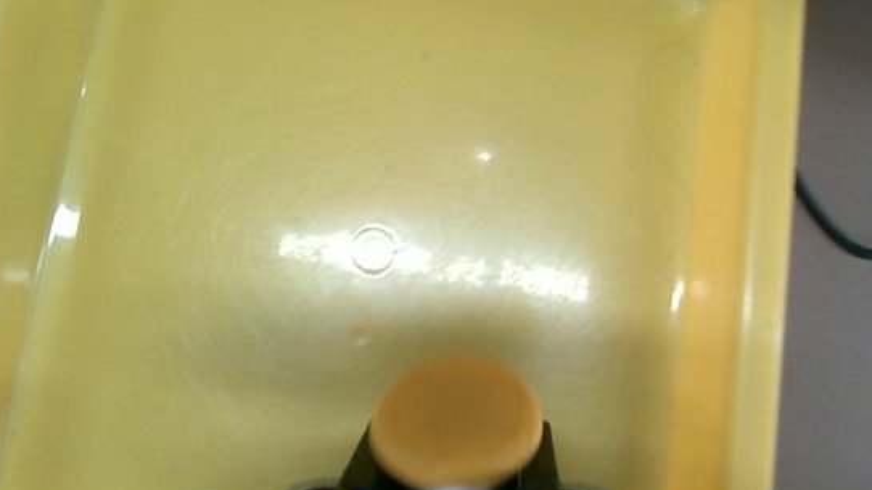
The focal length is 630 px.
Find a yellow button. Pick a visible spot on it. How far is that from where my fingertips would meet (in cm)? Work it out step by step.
Where the fingertips would meet: at (463, 458), depth ≈ 16.4 cm
Yellow button: at (459, 423), depth ≈ 13.9 cm
Ahead = object depth - fingertip depth = 13.9 - 16.4 = -2.5 cm
Right of the fingertips ≈ 0.1 cm
Down from the fingertips ≈ -1.7 cm
Straight-line distance = √(ahead² + right² + down²) = √((-2.5)² + 0.1² + (-1.7)²) = 3.0 cm
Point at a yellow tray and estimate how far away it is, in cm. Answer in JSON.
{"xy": [348, 113], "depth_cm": 22.1}
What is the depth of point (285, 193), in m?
0.22
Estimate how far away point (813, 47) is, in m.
0.24
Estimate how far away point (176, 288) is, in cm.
20.9
